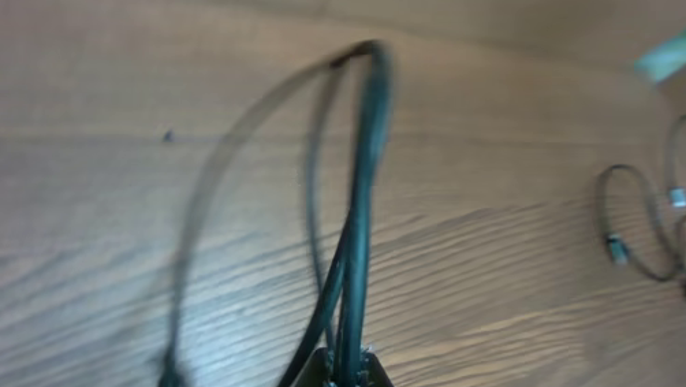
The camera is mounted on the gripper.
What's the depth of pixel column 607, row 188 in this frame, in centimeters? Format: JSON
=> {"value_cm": 62.7}
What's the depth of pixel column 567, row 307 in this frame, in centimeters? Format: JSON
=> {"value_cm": 48.3}
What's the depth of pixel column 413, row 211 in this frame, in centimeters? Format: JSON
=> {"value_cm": 44.5}
